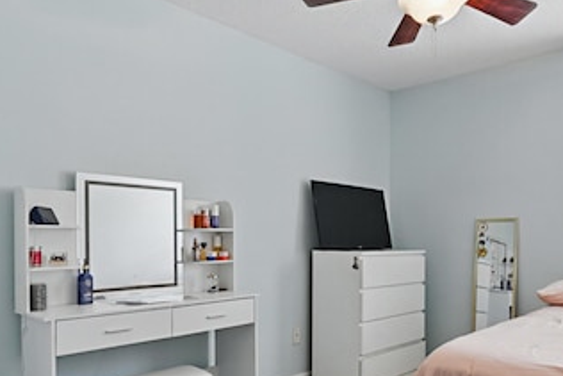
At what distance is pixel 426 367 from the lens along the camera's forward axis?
5.83 feet

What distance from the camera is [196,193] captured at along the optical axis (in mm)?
3139

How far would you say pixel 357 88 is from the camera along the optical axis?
4300 millimetres

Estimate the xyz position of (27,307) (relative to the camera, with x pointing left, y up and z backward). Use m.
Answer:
(1.14, -0.56, -2.29)

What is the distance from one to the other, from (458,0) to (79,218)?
2.06 m

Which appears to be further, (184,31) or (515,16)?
(184,31)

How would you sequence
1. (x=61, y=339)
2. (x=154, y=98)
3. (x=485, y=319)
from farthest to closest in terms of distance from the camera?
1. (x=485, y=319)
2. (x=154, y=98)
3. (x=61, y=339)

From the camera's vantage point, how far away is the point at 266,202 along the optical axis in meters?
3.52

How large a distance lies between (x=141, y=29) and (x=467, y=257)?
2.95 meters

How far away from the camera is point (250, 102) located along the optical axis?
3.47 meters

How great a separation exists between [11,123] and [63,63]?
0.42m

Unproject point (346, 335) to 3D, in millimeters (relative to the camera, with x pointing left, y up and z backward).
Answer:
(-486, -1082, -3375)

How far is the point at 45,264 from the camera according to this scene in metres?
2.40

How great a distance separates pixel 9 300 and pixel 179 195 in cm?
101

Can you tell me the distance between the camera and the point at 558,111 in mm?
3474

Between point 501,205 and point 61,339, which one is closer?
point 61,339

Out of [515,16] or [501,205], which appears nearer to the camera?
[515,16]

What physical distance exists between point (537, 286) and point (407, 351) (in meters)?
1.13

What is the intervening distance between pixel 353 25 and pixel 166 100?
4.24 ft

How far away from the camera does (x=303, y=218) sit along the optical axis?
3.76 metres

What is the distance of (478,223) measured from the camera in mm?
3859

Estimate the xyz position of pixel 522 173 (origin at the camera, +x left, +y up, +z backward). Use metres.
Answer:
(-1.91, 0.11, -3.63)

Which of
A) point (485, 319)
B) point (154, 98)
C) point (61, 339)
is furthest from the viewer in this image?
point (485, 319)
